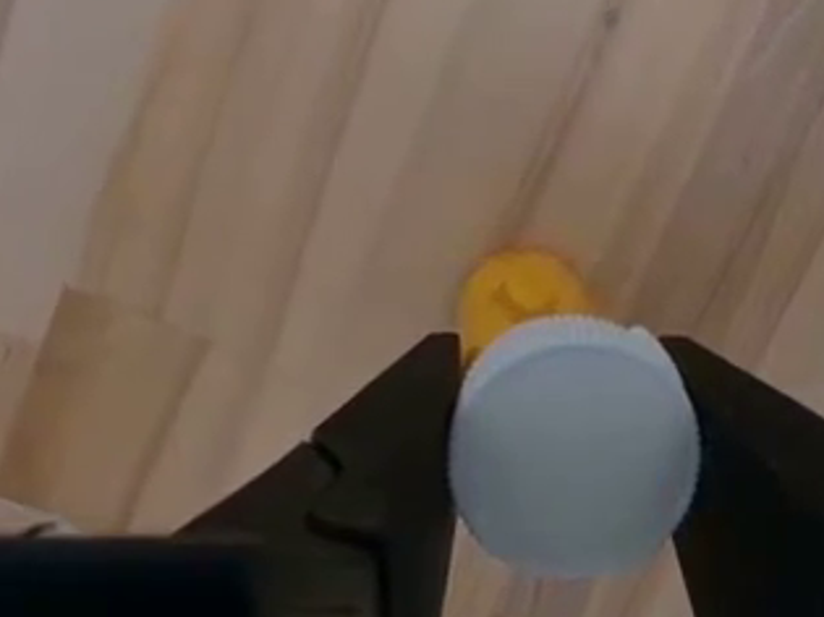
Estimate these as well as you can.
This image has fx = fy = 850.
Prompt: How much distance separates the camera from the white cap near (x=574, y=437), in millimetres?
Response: About 81 mm

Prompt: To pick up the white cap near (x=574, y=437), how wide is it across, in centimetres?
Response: About 2.4 cm

